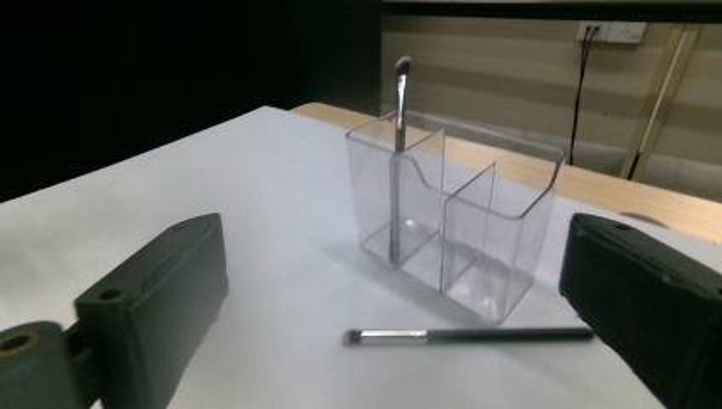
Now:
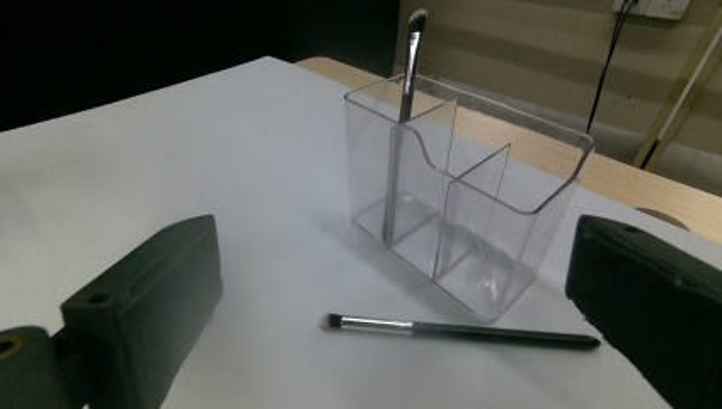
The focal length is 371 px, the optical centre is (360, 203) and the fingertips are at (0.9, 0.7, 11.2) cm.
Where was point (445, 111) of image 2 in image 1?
[434, 141]
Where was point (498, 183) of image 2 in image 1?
[488, 197]
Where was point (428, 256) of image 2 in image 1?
[433, 271]
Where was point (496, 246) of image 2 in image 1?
[492, 256]
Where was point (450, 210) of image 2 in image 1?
[448, 227]
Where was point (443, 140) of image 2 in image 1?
[436, 165]
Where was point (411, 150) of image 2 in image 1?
[409, 177]
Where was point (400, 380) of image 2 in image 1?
[420, 383]
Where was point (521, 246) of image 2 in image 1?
[514, 249]
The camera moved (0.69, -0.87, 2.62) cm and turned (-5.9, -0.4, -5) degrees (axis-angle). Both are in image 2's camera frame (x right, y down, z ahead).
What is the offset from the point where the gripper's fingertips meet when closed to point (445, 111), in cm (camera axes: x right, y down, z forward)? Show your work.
Match in image 1: (434, 141)
Lens distortion: small
With the camera's turn undone = (434, 141) rotated by (5.9, 0.4, 5) degrees = (445, 108)
Shift in y = 108 - 111 = -3 px, too small to triangulate
Depth ≈ 22.4 cm
Right of the camera = (x - centre x) × depth / focal length = (445 - 360) × 22.4 / 371 = 5.1 cm
Down from the camera = (y - centre y) × depth / focal length = (111 - 203) × 22.4 / 371 = -5.6 cm
From the fingertips = (right, down, depth) - fingertips = (5.1, -5.6, 22.4) - (0.9, 0.7, 11.2) = (4.2, -6.3, 11.2) cm
If I closed now, would that point be between the fingertips? no
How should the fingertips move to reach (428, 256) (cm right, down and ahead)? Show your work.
Match in image 1: (433, 271)
Lens distortion: small
With the camera's turn undone = (433, 271) rotated by (5.9, 0.4, 5) degrees = (430, 238)
Shift in y = 238 - 256 = -18 px
Pixels from centre = 238 - 203 = 35 px
Depth = (focal length × move down - pixels from centre × move ahead) / shift = (371 × (-0.87) - 35 × 2.62) / (-18) = (-322.77 - 91.7) / (-18) = -414.47 / (-18) = 23.0 cm
Right of the camera = (x - centre x) × depth / focal length = (428 - 360) × 23.0 / 371 = 4.2 cm
Down from the camera = (y - centre y) × depth / focal length = (256 - 203) × 23.0 / 371 = 3.3 cm
From the fingertips = (right, down, depth) - fingertips = (4.2, 3.3, 23.0) - (0.9, 0.7, 11.2) = (3.3, 2.6, 11.8) cm
If I closed now, would that point be between the fingertips? no
